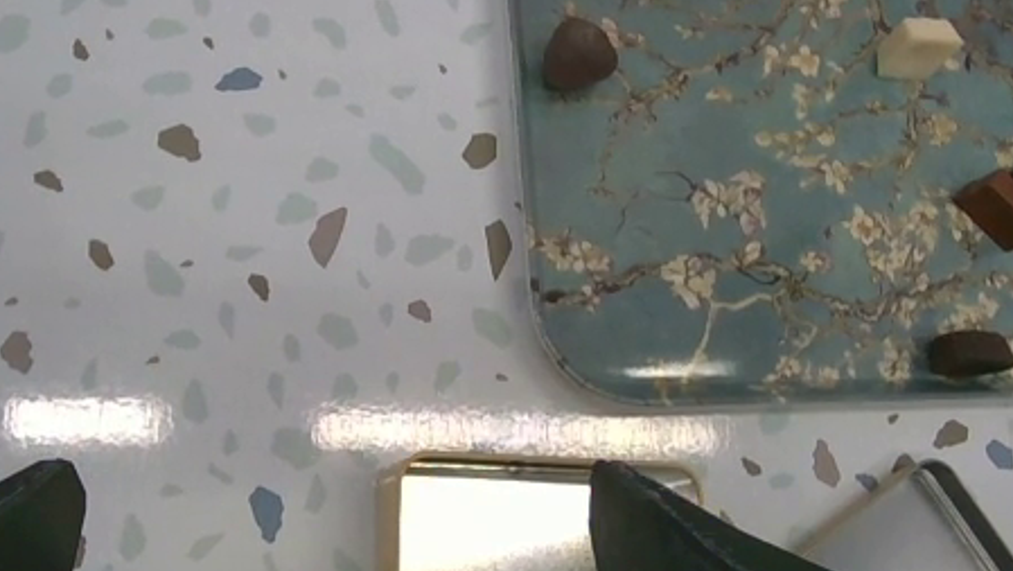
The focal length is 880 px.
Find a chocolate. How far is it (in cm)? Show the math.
Position in the image: (583, 59)
Edge pixels: (544, 54), (617, 54)
Size in pixels = 617 - 544 = 73 px
Real size ~ 3.1 cm
Depth = focal length * real size / size in pixels = 880 * 3.1 / 73 = 37.4 cm
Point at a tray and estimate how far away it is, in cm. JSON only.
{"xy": [750, 233], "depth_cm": 39.5}
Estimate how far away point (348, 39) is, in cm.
39.0
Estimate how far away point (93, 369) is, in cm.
34.5
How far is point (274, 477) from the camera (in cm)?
34.7
